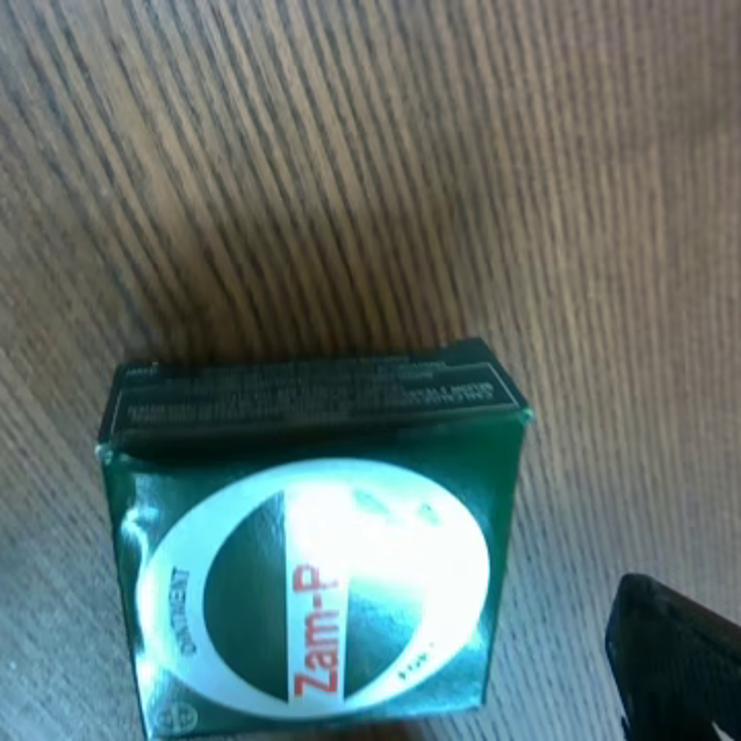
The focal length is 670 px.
### alignment move for the green box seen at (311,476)? Reply in plain English.
Needs 4 mm right and 16 mm up to point at the green box.

### If the hand keeps moving straight where it points, how far until the fingertips are level with the green box? Reply in plain English.
Approximately 9 mm.

